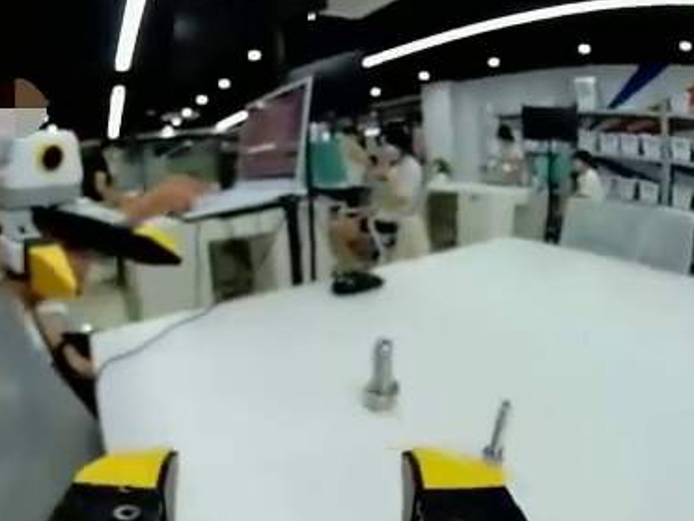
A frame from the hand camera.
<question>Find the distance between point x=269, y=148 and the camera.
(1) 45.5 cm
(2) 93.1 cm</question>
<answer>(2) 93.1 cm</answer>
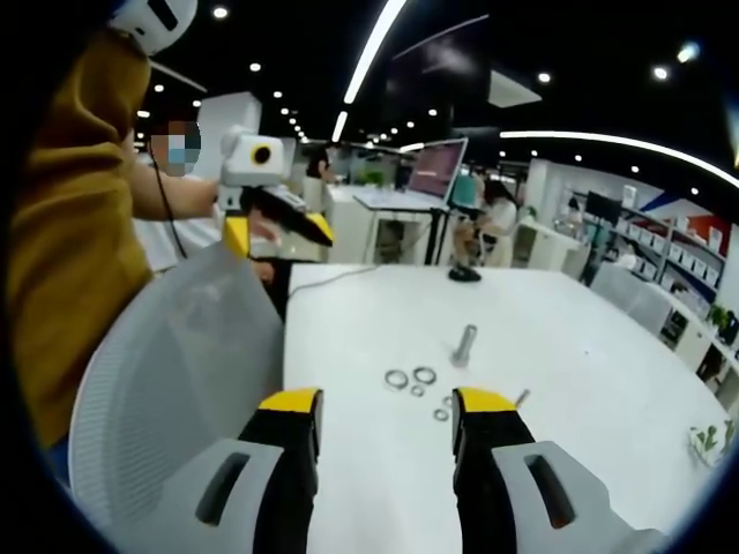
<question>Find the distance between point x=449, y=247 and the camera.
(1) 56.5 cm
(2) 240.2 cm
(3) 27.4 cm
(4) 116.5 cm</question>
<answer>(2) 240.2 cm</answer>
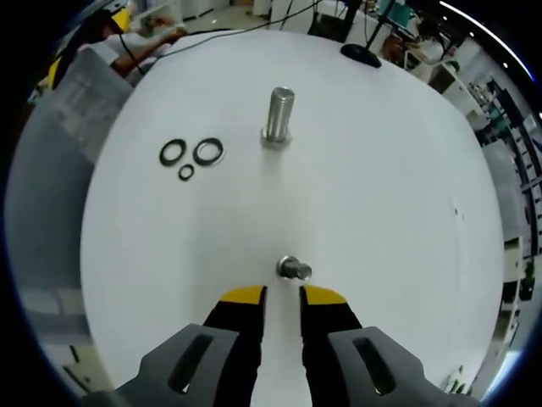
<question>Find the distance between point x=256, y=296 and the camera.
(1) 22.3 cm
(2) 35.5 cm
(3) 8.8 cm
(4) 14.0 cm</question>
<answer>(3) 8.8 cm</answer>
